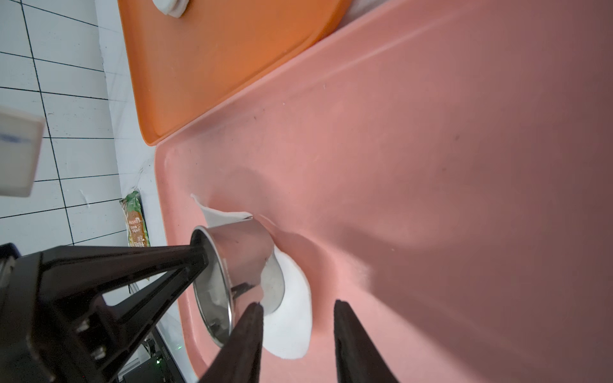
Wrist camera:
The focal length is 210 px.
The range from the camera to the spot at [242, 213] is 16.5 centimetres.
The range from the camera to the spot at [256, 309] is 8.7 centimetres.
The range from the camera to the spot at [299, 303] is 13.1 centimetres.
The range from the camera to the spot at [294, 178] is 12.7 centimetres.
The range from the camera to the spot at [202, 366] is 26.8 centimetres.
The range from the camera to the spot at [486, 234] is 7.3 centimetres.
